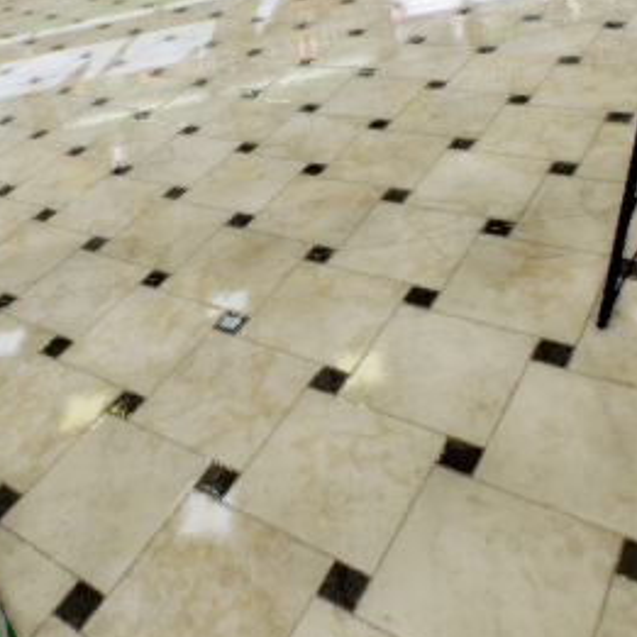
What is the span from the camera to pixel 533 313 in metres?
2.49

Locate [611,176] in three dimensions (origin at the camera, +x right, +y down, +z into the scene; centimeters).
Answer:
(104, -54, 296)

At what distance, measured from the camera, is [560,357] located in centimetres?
235

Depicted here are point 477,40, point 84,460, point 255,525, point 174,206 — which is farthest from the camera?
point 477,40

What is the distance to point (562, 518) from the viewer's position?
199cm

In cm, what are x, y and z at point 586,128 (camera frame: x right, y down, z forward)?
(107, -79, 324)

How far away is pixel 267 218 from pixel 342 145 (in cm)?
61

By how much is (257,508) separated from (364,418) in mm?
385

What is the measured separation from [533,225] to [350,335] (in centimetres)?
79

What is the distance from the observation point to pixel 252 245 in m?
3.00

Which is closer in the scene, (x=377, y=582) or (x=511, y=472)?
(x=377, y=582)

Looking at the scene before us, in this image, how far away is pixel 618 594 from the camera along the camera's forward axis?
1851 millimetres

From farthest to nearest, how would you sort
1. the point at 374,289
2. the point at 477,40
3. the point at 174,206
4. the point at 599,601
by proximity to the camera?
the point at 477,40
the point at 174,206
the point at 374,289
the point at 599,601

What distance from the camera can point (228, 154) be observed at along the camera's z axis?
3602 mm

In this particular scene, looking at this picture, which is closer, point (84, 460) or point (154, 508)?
point (154, 508)

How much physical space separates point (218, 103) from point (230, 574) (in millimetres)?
2734

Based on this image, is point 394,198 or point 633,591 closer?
point 633,591

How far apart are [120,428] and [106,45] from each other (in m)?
3.77

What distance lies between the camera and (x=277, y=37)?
15.4 feet

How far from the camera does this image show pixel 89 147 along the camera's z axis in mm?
3941

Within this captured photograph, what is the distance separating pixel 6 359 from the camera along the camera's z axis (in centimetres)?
272

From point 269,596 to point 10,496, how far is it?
0.82 m

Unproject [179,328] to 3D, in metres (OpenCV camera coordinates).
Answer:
(-0.48, 0.02, 2.70)
